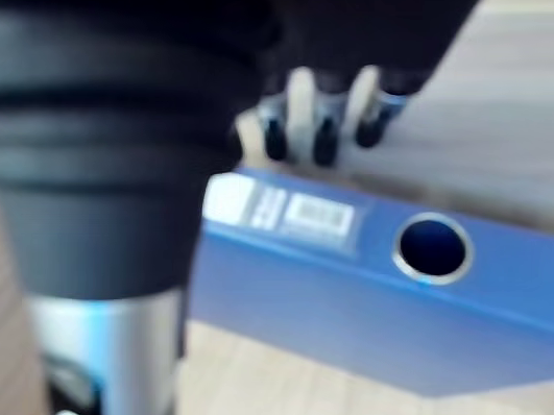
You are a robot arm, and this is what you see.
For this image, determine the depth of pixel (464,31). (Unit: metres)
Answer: That's 0.110 metres.
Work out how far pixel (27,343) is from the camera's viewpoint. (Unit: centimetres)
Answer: About 30.4 centimetres from the camera.
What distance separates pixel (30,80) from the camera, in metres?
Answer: Roughly 0.047 metres from the viewpoint.
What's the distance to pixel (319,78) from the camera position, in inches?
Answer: Depth: 3.5 inches.
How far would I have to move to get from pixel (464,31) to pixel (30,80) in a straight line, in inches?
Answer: ~4.8 inches
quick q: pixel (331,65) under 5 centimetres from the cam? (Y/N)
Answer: N
